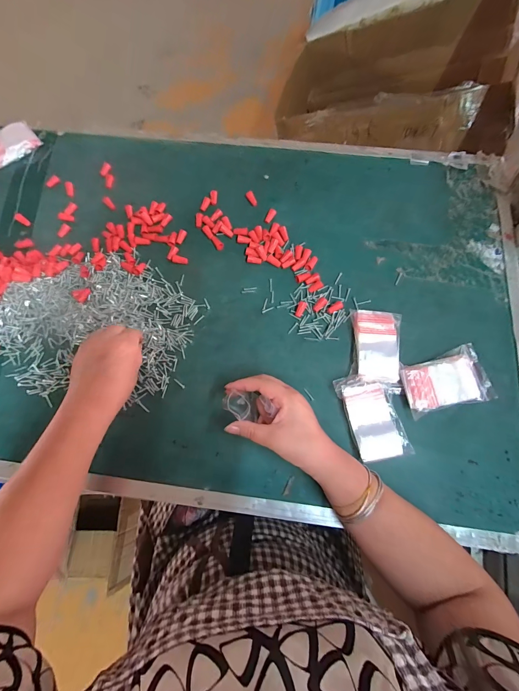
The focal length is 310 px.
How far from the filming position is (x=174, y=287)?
46.9 cm

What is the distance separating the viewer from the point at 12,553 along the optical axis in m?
0.27

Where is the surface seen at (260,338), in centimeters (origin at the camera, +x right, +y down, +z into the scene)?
(0.1, -1.1, 44.0)

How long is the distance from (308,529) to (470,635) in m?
0.23

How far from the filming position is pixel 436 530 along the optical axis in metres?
0.32

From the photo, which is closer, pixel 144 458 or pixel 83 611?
pixel 144 458

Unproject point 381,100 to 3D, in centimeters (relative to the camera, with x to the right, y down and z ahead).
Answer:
(33.1, -66.2, 82.6)

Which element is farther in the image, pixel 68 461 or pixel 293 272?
pixel 293 272

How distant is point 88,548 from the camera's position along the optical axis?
89.7cm

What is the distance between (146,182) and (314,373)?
0.43 meters

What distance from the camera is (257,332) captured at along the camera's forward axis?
1.449 ft

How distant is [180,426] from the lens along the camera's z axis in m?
0.41

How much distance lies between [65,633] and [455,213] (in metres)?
1.49

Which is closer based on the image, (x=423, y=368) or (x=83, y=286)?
(x=423, y=368)

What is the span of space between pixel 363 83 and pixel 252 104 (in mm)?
655

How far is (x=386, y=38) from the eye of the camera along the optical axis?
98.5 cm

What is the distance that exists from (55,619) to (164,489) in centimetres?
98.8

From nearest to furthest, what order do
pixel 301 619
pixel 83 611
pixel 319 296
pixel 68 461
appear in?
pixel 301 619 → pixel 68 461 → pixel 319 296 → pixel 83 611

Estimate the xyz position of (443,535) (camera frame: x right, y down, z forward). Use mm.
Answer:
(195, 202, 324)

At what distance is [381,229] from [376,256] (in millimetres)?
53

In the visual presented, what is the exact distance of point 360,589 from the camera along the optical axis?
437mm

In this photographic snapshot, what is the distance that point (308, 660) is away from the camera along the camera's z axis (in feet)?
0.67

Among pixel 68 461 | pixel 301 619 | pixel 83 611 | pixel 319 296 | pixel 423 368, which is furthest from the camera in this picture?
pixel 83 611
